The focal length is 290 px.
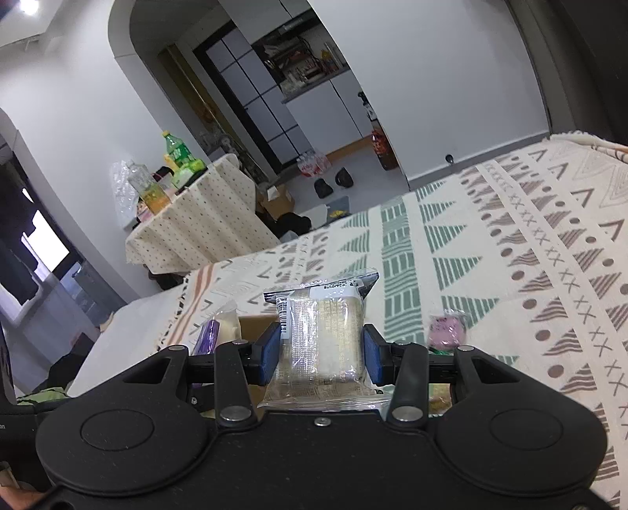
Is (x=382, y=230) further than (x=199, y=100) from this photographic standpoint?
No

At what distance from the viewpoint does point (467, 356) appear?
82 millimetres

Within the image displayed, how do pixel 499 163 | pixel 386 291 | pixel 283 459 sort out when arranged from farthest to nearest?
pixel 499 163 > pixel 386 291 > pixel 283 459

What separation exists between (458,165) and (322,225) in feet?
2.951

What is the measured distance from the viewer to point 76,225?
51.27 inches

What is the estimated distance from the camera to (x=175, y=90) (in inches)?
107.02

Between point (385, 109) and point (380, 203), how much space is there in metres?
0.554

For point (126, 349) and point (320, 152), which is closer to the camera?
point (126, 349)

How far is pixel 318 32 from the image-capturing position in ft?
7.733

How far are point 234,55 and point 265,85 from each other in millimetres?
543

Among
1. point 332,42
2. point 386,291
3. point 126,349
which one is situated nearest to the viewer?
point 386,291

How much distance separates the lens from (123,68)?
126.1cm

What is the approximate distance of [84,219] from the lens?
4.399 feet

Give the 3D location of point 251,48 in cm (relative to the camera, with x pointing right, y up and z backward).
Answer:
(-76.7, 228.8, -253.3)

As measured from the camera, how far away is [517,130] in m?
1.200

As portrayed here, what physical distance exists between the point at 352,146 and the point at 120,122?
2.025 metres

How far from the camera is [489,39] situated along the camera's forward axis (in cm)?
93.9

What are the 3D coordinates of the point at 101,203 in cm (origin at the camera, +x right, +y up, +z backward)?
(-141.6, 34.7, -146.2)

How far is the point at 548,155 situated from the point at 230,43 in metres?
3.374

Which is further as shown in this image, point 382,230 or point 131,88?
point 131,88

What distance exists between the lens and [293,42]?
240.8 centimetres

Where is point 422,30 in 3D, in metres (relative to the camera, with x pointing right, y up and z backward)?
(0.471, 1.069, -1.009)

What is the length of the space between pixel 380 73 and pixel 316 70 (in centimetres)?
159.3
